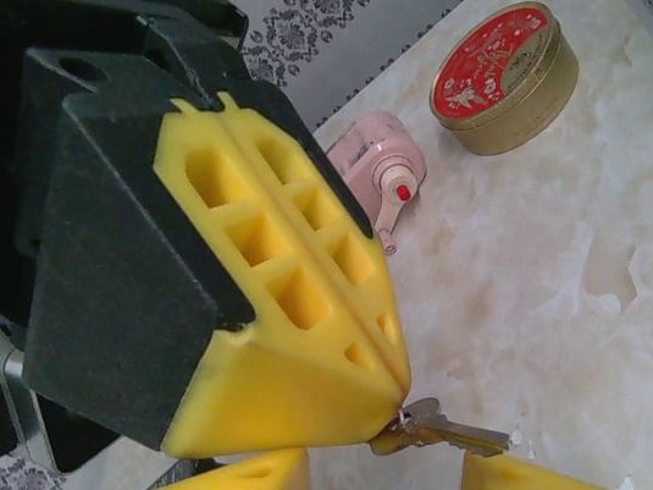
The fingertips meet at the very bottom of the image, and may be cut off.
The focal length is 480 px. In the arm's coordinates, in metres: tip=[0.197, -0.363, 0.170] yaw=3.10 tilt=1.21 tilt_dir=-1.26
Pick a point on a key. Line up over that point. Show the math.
Key: pixel (420, 424)
Where the gripper would land: (385, 472)
Gap right in the picture ≈ 0.012 m
Gap up in the picture ≈ 0.006 m
Picture right, in the arm's axes = (cos(yaw), sin(yaw)) = (cos(3.10), sin(3.10)) = (-0.999, 0.042)
Picture up, in the arm's axes = (-sin(yaw), cos(yaw)) = (-0.042, -0.999)
Move = gap right · picture right + gap up · picture up = 0.012 · (-0.999, 0.042) + 0.006 · (-0.042, -0.999) = (-0.012, -0.005) m
New position = tip + move = (0.197, -0.363) + (-0.012, -0.005) = (0.185, -0.368) m
Distance to move = √((-0.012)² + (-0.005)²) = 0.013 m
Lined up before the move (within 0.02 m)? 0.013 < 0.02, so yes
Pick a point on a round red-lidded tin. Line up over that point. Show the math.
Round red-lidded tin: pixel (507, 78)
Where the gripper would land: (385, 472)
Gap right in the picture ≈ 0.009 m
Gap up in the picture ≈ 0.267 m
Picture right, in the arm's axes = (cos(yaw), sin(yaw)) = (cos(3.10), sin(3.10)) = (-0.999, 0.042)
Picture up, in the arm's axes = (-sin(yaw), cos(yaw)) = (-0.042, -0.999)
Move = gap right · picture right + gap up · picture up = 0.009 · (-0.999, 0.042) + 0.267 · (-0.042, -0.999) = (-0.020, -0.266) m
New position = tip + move = (0.197, -0.363) + (-0.020, -0.266) = (0.177, -0.629) m
Distance to move = √((-0.020)² + (-0.266)²) = 0.267 m
Lined up before the move (within 0.02 m)? 0.267 ≥ 0.02, so no
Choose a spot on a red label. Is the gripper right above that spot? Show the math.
Red label: pixel (469, 86)
Where the gripper would land: (385, 472)
Gap right in the picture ≈ -0.018 m, ignoring height (the point only appears right of the landing spot because of the viewpoint)
Gap up in the picture ≈ 0.287 m
Picture right, in the arm's axes = (cos(yaw), sin(yaw)) = (cos(3.10), sin(3.10)) = (-0.999, 0.042)
Picture up, in the arm's axes = (-sin(yaw), cos(yaw)) = (-0.042, -0.999)
Move = gap right · picture right + gap up · picture up = -0.018 · (-0.999, 0.042) + 0.287 · (-0.042, -0.999) = (0.006, -0.287) m
New position = tip + move = (0.197, -0.363) + (0.006, -0.287) = (0.203, -0.650) m
Distance to move = √(0.006² + (-0.287)²) = 0.287 m
Lined up (within 0.02 m)? 0.287 ≥ 0.02, so no
